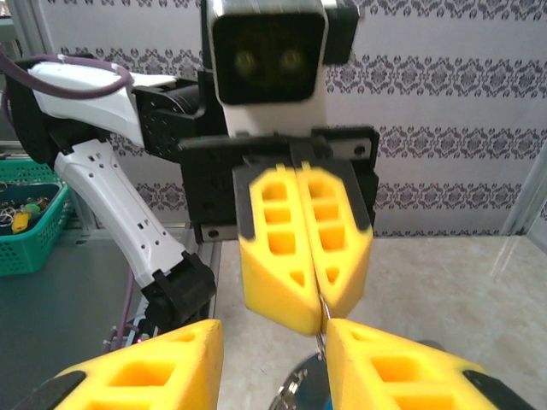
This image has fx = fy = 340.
From this vantage point, how far off is point (402, 191)? In cm, please. Number only.
78
From this vantage point, how far off is point (299, 254)? In cm, please. Number only.
12
From this vantage point, how far off is point (229, 105)? In cm, please. Number only.
14
From this vantage point, how far off is point (465, 368)? In cm, please. Number only.
6
From this vantage point, how far off is point (188, 275)? In cm, please. Number only.
44
From this vantage point, how far off is point (58, 266)? In cm, please. Number only.
64
